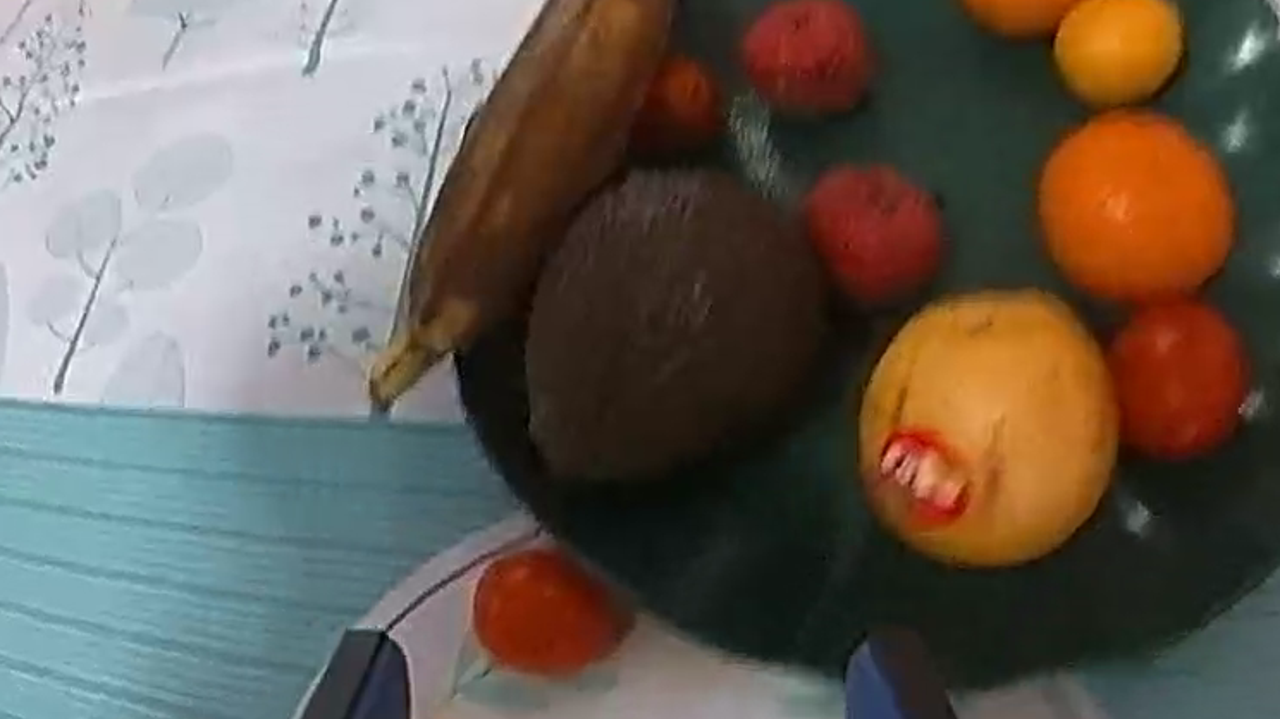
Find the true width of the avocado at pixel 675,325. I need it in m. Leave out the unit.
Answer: 0.061
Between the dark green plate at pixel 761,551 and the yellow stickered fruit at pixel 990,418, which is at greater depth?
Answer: dark green plate
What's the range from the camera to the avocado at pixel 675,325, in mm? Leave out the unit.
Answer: 204
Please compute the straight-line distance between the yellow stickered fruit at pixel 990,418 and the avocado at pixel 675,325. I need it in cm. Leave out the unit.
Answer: 6.3
